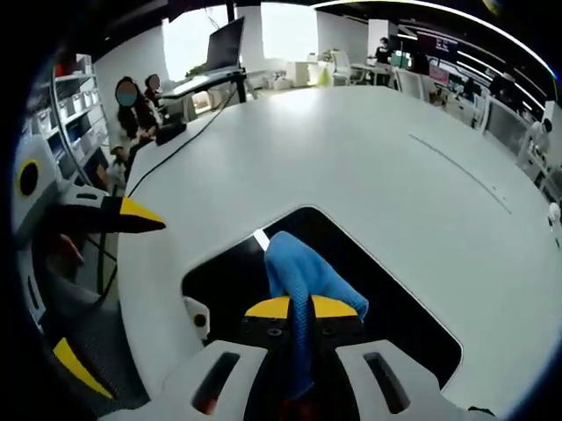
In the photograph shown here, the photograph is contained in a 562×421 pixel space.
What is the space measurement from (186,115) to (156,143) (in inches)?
68.08

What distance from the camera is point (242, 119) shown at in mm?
395

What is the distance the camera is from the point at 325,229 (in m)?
0.175

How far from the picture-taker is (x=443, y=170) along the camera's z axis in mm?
242

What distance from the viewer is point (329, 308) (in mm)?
89

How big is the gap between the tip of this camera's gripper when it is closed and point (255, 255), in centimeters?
5.9

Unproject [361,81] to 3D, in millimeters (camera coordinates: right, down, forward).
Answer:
(1320, -2579, 2698)

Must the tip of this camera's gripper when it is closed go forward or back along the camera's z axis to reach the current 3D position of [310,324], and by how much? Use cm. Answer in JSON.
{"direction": "back", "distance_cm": 4.1}

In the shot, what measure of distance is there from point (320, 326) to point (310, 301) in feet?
0.092

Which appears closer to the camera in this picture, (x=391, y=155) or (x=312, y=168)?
(x=312, y=168)

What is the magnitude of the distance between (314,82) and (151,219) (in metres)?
4.529

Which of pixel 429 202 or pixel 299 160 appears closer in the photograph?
pixel 429 202

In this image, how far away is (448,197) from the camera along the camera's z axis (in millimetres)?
199

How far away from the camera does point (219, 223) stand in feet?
0.629

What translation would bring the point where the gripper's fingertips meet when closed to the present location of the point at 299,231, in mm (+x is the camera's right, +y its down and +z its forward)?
(-5, -40, 48)

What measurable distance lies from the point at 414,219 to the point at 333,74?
143.87 inches

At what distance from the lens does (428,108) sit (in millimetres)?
538

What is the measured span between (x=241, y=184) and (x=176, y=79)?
8.644 feet

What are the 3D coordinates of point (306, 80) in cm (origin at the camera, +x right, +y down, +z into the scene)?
(31.3, -315.2, 348.9)

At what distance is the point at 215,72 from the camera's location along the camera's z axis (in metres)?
0.578

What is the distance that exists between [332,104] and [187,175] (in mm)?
416

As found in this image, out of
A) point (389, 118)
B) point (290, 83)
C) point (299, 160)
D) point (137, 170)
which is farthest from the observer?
point (290, 83)

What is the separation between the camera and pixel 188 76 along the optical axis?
5.298ft

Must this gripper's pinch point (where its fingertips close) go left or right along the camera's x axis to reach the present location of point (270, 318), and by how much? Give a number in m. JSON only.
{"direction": "left", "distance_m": 0.022}

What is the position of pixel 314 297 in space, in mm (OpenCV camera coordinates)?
(13, 49, 102)

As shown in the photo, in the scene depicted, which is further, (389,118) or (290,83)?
(290,83)

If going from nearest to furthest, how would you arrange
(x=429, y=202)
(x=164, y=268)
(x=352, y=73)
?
(x=164, y=268), (x=429, y=202), (x=352, y=73)
